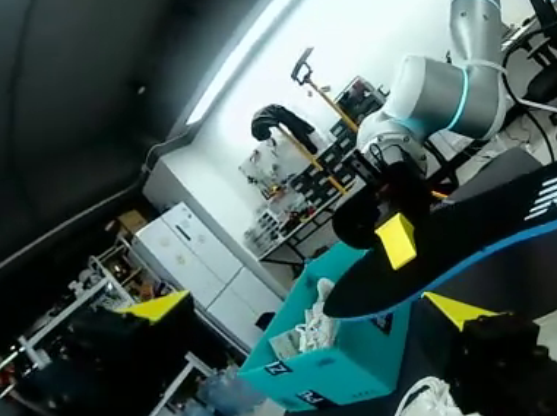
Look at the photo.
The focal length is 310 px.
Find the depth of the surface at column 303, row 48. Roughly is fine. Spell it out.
Three hundred eleven centimetres
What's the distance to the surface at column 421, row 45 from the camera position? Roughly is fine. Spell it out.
Two hundred fifty-four centimetres
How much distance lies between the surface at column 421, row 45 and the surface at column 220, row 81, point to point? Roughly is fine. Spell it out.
Two hundred twenty-four centimetres
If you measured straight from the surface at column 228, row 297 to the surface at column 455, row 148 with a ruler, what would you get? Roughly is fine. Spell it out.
Three hundred three centimetres
